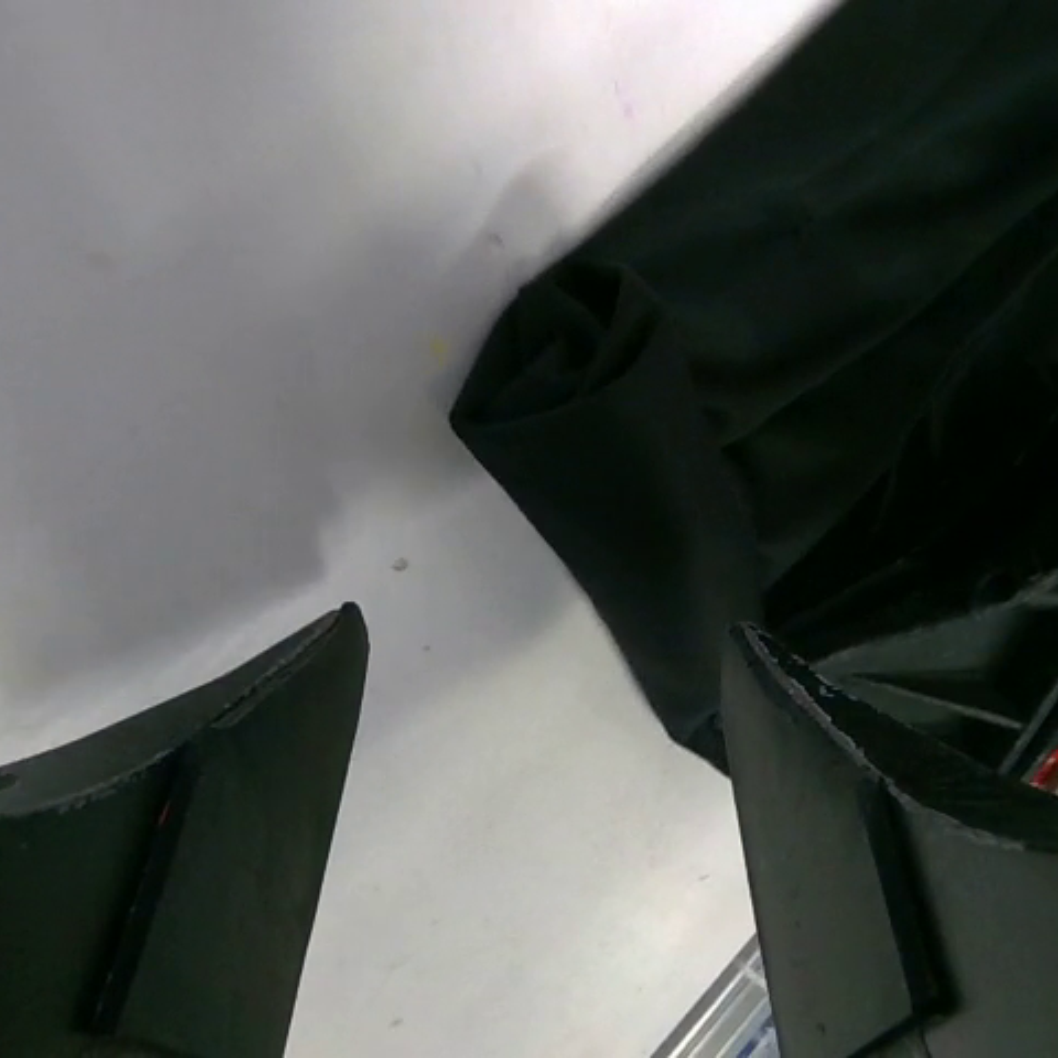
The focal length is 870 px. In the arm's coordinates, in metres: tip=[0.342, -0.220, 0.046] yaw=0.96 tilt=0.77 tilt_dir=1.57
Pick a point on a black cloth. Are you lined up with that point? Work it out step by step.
Black cloth: pixel (783, 351)
Going straight down, the gripper lands at: (432, 553)
Offset right in the picture ≈ 0.091 m
Offset up in the picture ≈ 0.029 m
Picture right, in the arm's axes = (cos(yaw), sin(yaw)) = (cos(0.96), sin(0.96)) = (0.574, 0.819)
Picture up, in the arm's axes = (-sin(yaw), cos(yaw)) = (-0.819, 0.574)
Move = offset right × picture right + offset up × picture up = 0.091 × (0.574, 0.819) + 0.029 × (-0.819, 0.574) = (0.028, 0.091) m
Target = tip + move = (0.342, -0.220) + (0.028, 0.091) = (0.370, -0.129) m
Distance to move = √(0.028² + 0.091²) = 0.095 m
Lined up (within 0.02 m)? 0.095 ≥ 0.02, so no
